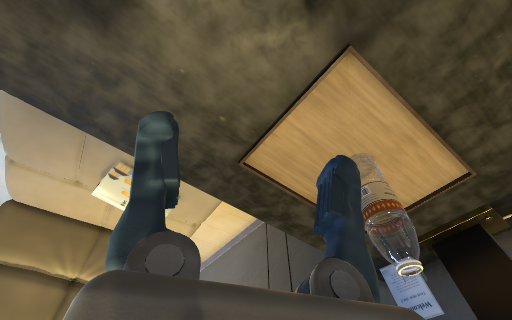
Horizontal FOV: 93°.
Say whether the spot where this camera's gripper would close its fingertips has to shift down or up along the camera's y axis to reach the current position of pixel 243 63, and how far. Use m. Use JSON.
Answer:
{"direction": "up", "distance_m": 0.142}

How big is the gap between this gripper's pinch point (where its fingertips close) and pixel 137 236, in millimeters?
70

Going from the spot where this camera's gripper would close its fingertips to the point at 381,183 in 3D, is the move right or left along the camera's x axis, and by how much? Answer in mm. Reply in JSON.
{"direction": "right", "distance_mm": 209}

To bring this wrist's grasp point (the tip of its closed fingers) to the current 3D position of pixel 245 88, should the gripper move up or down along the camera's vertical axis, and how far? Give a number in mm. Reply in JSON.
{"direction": "up", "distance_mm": 111}

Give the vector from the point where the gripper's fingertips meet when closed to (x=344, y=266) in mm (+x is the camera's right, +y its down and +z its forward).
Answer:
(28, 37, -48)

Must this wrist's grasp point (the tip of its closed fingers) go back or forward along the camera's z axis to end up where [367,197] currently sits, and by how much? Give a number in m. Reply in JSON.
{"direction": "forward", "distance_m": 0.271}

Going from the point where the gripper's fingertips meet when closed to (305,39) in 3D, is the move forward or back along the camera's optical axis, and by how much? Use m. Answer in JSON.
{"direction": "forward", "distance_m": 0.226}

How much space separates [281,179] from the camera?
512mm

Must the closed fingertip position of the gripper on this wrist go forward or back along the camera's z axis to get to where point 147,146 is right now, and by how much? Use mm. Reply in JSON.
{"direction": "back", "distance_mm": 30}

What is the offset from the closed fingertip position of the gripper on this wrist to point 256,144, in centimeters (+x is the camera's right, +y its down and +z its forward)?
(0.2, -2.4, 32.2)

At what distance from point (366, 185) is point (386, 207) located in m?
0.053

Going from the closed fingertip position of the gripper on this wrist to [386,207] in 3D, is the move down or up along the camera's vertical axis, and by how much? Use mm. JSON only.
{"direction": "down", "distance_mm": 76}

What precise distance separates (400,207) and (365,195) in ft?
0.169

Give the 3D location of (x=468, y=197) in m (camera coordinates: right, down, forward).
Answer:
(0.485, 0.086, 0.556)

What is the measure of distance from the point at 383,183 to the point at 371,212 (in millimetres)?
62

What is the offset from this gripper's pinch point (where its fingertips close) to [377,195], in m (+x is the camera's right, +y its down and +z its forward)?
(0.194, 0.061, 0.263)

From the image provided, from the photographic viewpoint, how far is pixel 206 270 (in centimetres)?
191.5

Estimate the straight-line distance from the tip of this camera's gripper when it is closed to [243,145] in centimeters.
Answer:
34.4

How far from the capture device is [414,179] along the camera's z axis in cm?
51.2

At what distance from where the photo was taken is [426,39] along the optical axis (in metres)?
0.349
